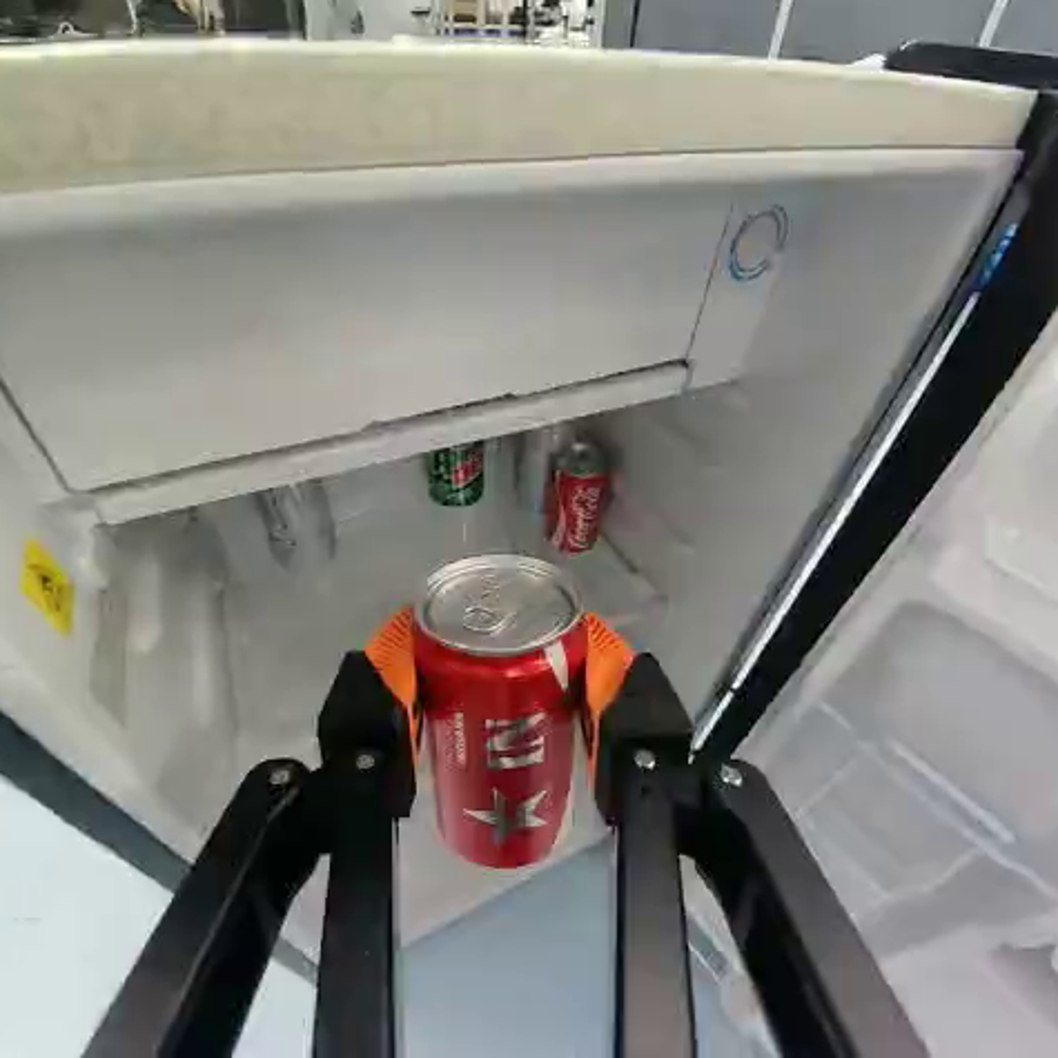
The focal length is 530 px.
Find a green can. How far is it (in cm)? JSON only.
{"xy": [453, 477], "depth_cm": 57.9}
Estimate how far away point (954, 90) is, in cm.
18.0
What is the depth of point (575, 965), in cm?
64.4
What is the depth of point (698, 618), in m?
0.48
